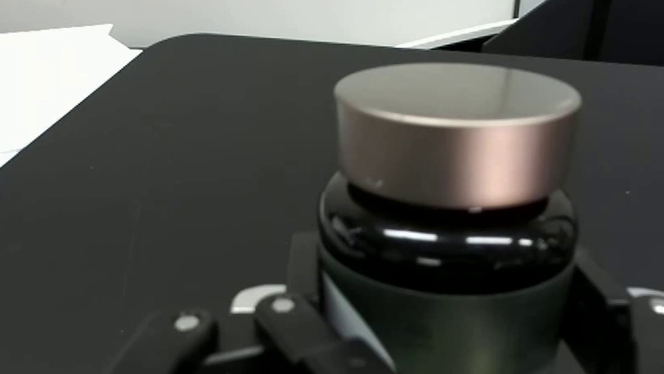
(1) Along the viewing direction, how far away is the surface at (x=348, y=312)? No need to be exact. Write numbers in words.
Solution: One hundred thirty-six millimetres.
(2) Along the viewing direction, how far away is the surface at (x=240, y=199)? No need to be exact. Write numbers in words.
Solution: Four hundred thirty-nine millimetres.
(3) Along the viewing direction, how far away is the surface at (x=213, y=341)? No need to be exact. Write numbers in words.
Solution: One hundred thirteen millimetres.
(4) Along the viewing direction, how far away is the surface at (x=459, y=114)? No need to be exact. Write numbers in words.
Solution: One hundred twenty-three millimetres.
